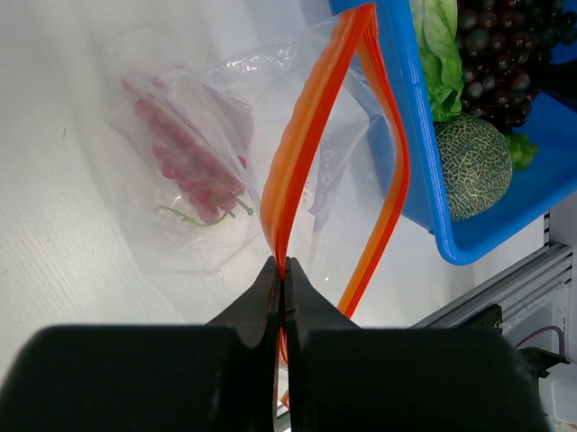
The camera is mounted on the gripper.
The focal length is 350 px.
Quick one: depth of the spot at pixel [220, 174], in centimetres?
34.3cm
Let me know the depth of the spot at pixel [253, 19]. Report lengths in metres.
0.332m
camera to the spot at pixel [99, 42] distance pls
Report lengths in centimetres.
28.6cm
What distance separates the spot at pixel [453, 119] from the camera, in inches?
13.8in
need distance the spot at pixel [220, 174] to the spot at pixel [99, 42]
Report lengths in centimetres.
14.6cm
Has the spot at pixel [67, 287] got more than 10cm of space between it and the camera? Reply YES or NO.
YES
